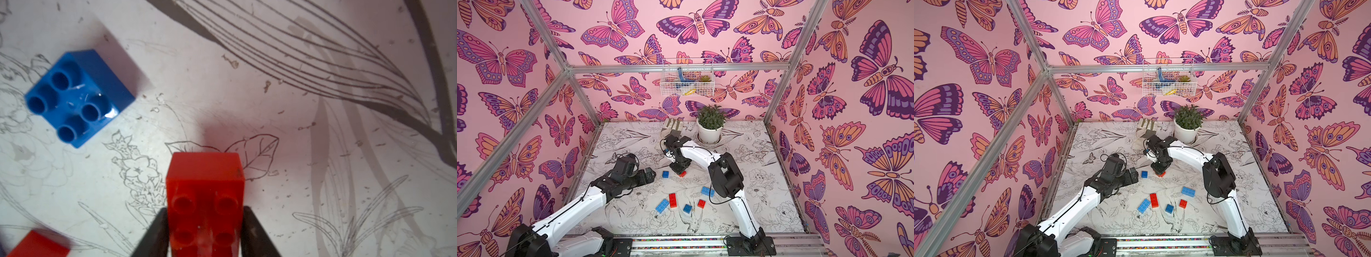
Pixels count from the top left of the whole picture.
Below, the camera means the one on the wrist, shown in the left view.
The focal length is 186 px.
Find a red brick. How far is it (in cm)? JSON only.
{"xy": [204, 207], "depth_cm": 7.8}
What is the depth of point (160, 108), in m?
0.104
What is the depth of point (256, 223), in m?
0.080
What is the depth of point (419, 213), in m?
0.125
